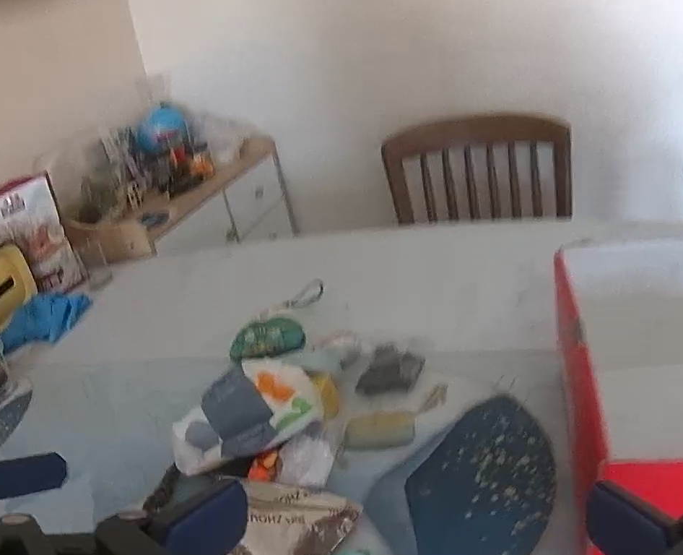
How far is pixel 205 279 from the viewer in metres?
0.776

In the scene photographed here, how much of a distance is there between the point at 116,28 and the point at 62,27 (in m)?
0.216

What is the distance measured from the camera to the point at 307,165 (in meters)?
1.479

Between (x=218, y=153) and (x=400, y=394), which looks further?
(x=218, y=153)

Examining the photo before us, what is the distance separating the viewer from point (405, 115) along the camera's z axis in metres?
1.341

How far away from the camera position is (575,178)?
4.189 ft

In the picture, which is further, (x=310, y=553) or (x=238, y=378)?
(x=238, y=378)

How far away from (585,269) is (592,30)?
3.366ft

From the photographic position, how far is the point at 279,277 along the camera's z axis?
0.706 metres

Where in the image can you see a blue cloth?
(46, 311)

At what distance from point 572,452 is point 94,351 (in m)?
0.597

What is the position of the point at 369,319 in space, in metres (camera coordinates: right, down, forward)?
(0.029, 0.043, 0.556)

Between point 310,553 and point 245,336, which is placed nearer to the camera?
point 310,553

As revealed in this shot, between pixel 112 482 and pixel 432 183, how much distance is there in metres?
1.086

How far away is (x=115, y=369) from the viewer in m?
0.603

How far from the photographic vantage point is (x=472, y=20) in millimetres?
1176

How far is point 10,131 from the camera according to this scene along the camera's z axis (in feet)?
3.359

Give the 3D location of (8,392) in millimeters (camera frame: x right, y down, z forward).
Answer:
(-470, 136, 632)

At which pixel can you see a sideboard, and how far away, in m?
(201,192), 1.198 m

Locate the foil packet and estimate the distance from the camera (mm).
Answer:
(288, 539), 289 mm
